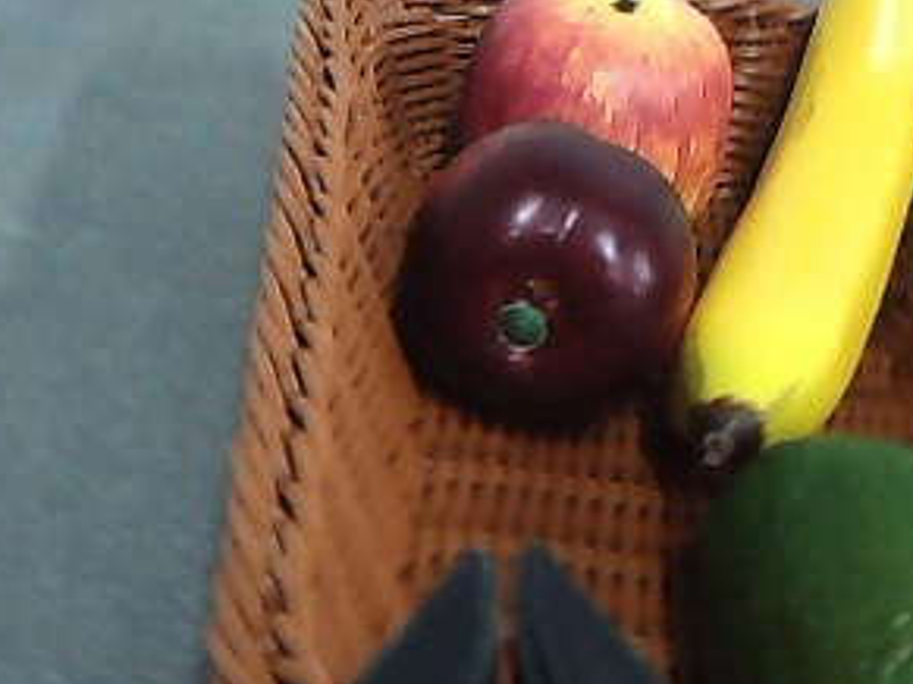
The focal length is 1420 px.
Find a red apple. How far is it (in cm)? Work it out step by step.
Position in the image: (600, 70)
Edges: (481, 36), (728, 118)
Span in the image = sqrt((728 - 481)**2 + (118 - 36)**2) = 260 px
Actual span ~ 6.5 cm
Depth = focal length * actual span / span in the image = 1420 * 6.5 / 260 = 35.5 cm
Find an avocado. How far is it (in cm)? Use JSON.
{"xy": [873, 632], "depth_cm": 22.2}
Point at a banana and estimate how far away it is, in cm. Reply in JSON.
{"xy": [832, 171], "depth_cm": 35.4}
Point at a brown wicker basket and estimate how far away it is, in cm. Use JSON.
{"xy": [296, 434], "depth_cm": 22.4}
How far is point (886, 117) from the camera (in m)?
0.368
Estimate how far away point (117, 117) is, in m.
0.412
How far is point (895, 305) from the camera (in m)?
0.387
